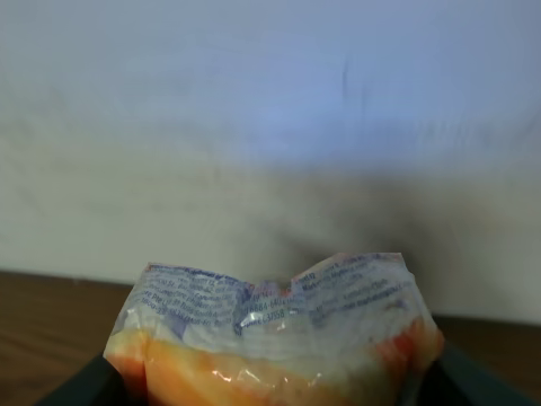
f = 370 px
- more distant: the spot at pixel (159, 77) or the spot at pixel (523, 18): the spot at pixel (159, 77)
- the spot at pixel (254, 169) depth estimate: 16.9cm
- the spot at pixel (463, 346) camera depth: 23.0cm
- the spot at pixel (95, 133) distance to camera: 17.0cm
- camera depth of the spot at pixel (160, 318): 6.8cm
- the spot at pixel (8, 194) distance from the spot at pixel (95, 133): 9.2cm
